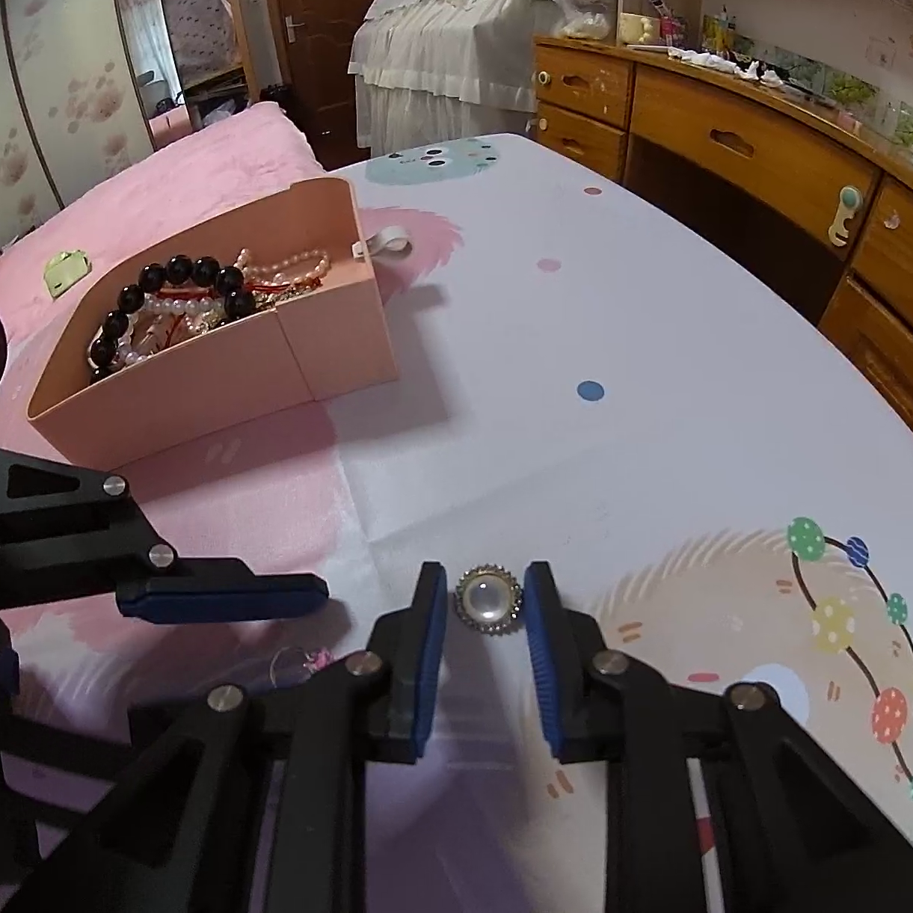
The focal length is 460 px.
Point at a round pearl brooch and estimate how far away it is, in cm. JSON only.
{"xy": [489, 603], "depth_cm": 12.6}
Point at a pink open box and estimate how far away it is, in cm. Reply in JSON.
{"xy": [222, 380], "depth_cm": 15.1}
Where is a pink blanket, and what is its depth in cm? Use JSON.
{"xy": [184, 166], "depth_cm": 89.5}
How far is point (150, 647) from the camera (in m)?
0.118
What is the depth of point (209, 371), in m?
0.145
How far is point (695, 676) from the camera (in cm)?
11.1
